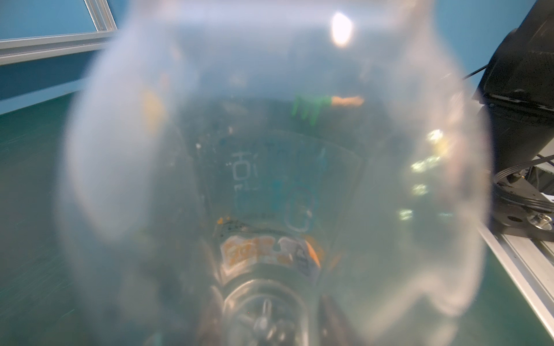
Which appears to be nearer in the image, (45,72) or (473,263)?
(473,263)

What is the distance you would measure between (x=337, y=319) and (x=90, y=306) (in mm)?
133

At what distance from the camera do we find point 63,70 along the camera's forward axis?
0.408 m

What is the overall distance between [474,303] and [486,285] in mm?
22

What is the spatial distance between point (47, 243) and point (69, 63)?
470 mm

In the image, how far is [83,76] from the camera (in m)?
0.443

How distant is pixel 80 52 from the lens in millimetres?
425

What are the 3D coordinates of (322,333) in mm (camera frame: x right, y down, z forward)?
(19, 58, 79)

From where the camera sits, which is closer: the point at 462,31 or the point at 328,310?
the point at 328,310

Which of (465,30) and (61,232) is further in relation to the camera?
(465,30)

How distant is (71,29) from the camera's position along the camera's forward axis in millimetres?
425

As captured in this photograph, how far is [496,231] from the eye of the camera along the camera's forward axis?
177mm

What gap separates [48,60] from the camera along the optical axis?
1.269ft

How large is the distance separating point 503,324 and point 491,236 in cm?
8.0

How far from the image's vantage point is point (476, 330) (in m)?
0.119

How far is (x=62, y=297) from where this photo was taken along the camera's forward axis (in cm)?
12.1

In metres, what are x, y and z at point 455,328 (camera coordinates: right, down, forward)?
(0.113, 0.087, 0.121)

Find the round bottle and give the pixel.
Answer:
[270,90]
